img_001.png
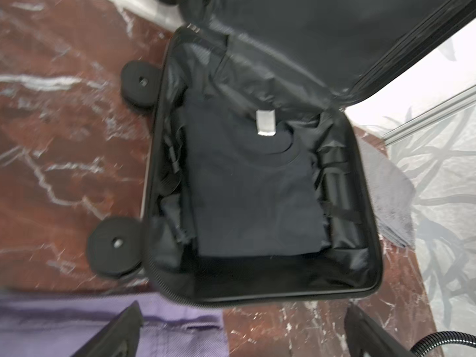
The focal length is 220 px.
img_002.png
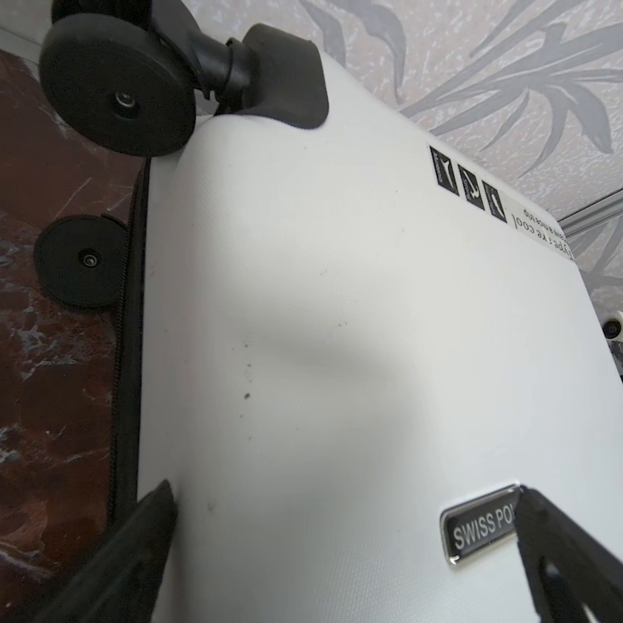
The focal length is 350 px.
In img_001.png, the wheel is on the left.
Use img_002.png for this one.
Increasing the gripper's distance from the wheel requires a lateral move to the right.
